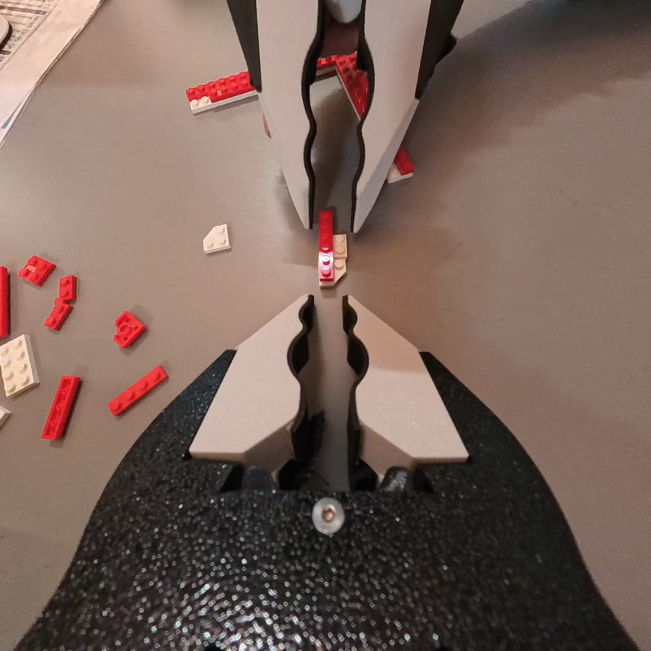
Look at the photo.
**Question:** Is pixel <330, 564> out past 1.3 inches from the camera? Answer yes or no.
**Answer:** yes

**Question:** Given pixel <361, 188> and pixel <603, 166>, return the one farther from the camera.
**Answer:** pixel <603, 166>

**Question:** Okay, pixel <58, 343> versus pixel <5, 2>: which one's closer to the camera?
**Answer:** pixel <58, 343>

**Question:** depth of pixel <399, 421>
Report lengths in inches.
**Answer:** roughly 2.8 inches

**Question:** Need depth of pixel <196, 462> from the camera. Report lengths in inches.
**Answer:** roughly 2.4 inches

